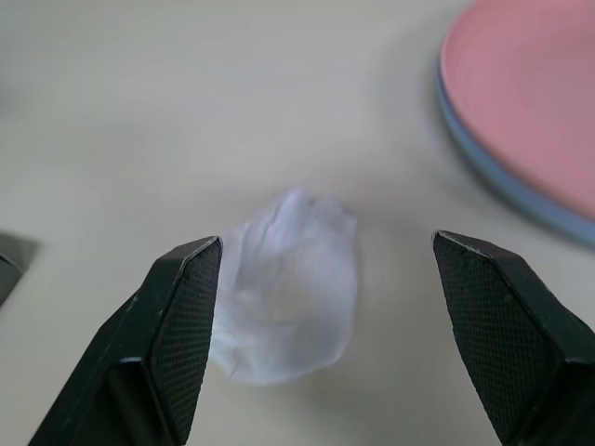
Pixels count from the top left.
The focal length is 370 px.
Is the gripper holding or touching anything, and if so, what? Nothing, it appears to be empty.
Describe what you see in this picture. Two black gripper fingers are open around a crumpled white tissue on a pale surface, with a pink round dish on top of a blue one at the upper right and part of a dark grey object at the left edge.
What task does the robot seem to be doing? It seems to be reaching down to pick up a crumpled white tissue.
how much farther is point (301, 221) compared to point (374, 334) 37 mm
